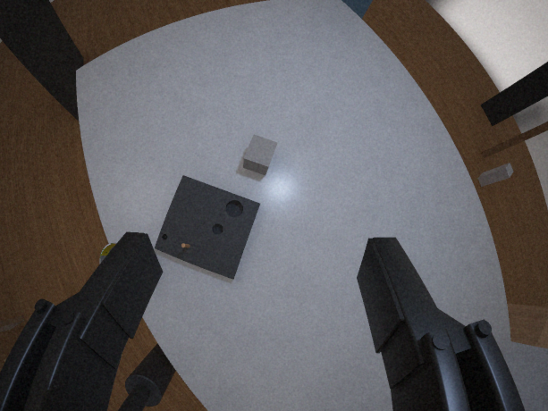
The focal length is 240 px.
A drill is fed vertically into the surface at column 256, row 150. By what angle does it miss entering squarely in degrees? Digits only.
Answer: 0
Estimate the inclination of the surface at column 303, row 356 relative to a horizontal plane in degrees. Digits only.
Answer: 0
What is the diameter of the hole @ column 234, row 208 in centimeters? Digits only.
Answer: 3.4
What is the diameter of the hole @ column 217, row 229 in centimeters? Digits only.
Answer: 2.1
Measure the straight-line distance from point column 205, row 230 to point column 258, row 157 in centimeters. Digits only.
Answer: 17.4
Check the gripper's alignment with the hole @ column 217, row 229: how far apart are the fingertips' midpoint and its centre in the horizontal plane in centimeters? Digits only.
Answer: 6.4
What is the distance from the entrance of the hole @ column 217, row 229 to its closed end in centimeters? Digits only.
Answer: 1.4
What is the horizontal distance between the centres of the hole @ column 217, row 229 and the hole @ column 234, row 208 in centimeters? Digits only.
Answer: 5.1
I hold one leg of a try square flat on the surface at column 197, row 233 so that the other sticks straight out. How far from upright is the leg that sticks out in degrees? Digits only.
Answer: 0
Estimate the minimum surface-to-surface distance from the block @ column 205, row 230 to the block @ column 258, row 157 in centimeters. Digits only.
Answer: 6.4
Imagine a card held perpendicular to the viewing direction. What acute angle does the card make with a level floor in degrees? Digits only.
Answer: 14
